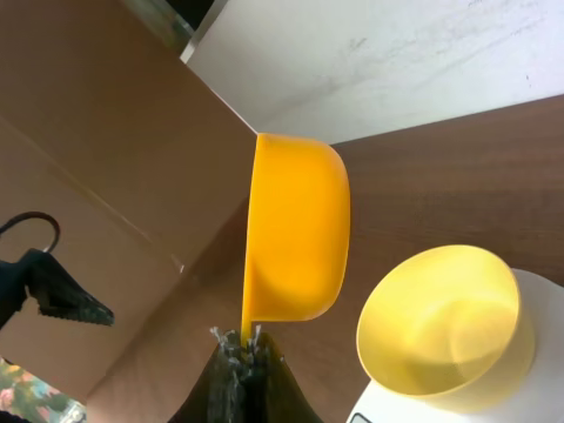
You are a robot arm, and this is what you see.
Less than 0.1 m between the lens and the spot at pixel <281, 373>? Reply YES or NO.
YES
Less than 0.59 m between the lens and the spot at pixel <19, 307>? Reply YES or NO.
YES
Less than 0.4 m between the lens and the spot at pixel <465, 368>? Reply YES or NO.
YES
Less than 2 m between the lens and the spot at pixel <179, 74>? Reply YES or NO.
YES
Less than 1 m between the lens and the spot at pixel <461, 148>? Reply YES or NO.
YES
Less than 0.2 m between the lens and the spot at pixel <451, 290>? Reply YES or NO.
NO
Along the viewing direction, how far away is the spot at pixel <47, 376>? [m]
0.845 m
